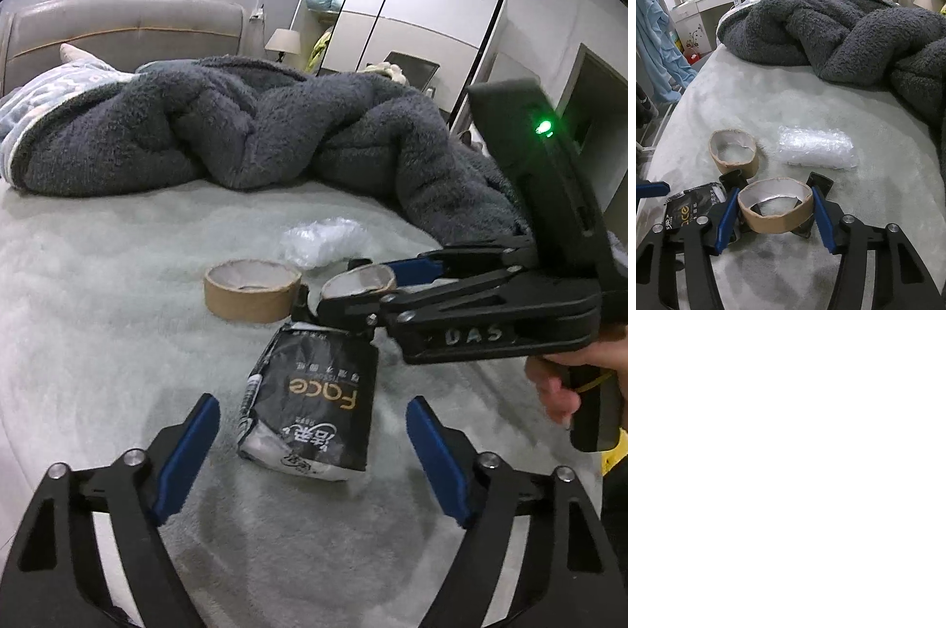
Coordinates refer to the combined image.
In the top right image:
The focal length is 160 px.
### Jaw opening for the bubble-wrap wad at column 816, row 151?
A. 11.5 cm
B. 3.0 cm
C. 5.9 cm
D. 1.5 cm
B

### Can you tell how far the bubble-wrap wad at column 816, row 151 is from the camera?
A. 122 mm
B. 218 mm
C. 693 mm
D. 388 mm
A

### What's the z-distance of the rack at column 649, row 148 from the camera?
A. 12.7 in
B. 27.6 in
B

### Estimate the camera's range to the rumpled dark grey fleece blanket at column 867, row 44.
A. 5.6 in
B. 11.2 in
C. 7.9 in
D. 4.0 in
A

